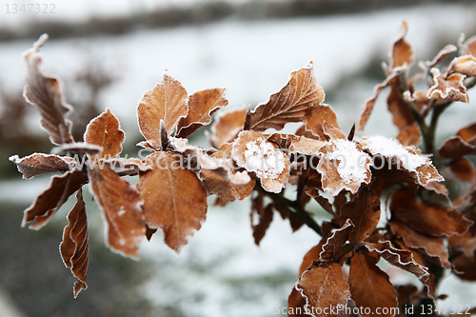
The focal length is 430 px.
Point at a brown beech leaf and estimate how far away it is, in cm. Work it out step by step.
Pixel: (47, 97)
Edges: (30, 49), (63, 143)
Size in the image = sqrt((63 - 30)^2 + (143 - 49)^2) = 100 px
Real size: about 6.3 cm
Depth = focal length * real size / size in the image = 430 * 6.3 / 100 = 27.1 cm
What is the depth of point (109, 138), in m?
0.341
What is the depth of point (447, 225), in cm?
40.6
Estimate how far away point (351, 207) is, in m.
0.370
